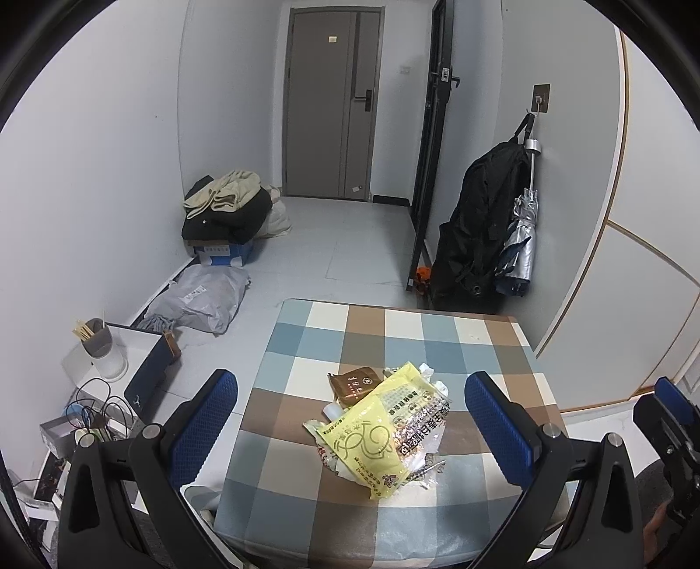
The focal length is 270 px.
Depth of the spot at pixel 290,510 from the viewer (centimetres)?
20.3 cm
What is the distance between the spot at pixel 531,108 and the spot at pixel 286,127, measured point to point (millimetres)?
2268 mm
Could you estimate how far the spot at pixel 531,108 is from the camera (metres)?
0.403 m
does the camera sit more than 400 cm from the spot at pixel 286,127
No
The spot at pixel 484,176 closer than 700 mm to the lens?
Yes
